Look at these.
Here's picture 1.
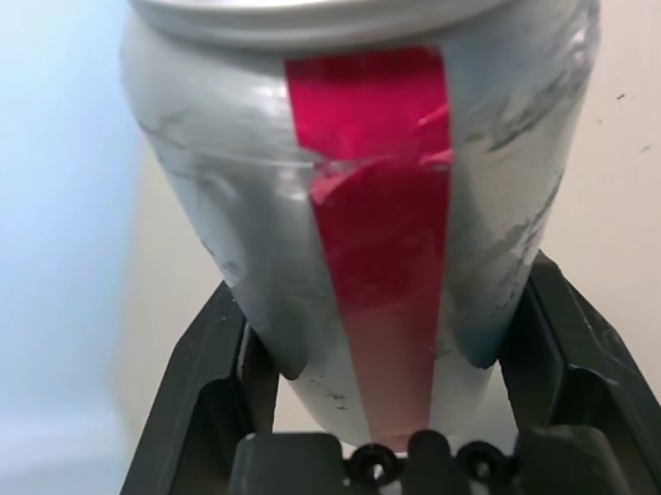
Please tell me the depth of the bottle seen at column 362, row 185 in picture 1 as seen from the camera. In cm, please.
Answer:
5 cm.
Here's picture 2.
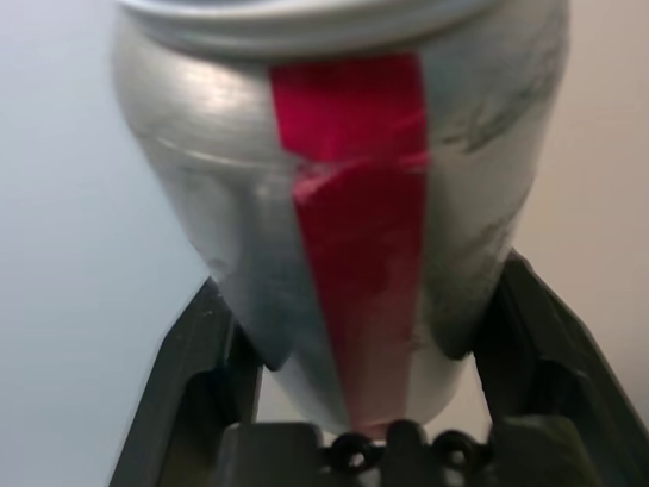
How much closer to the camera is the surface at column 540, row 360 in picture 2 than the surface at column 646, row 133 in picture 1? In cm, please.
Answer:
9 cm.
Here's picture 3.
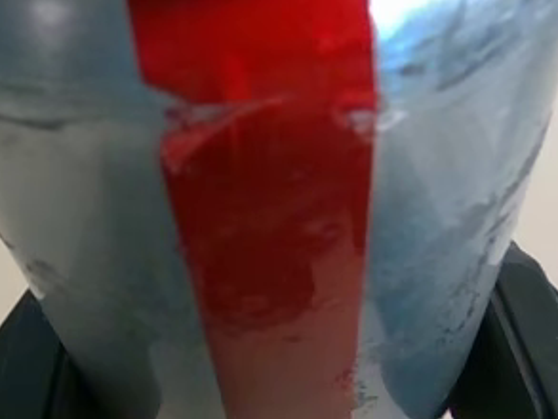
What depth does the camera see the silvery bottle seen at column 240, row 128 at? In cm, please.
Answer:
5 cm.
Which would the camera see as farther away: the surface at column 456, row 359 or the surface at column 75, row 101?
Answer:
The surface at column 456, row 359.
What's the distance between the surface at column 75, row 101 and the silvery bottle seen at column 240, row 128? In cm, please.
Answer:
1 cm.
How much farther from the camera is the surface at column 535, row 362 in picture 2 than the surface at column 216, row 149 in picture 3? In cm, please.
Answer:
3 cm.
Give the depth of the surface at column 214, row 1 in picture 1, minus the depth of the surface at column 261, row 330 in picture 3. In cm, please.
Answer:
-2 cm.
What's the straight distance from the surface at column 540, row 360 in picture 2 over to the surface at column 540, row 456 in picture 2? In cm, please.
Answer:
2 cm.
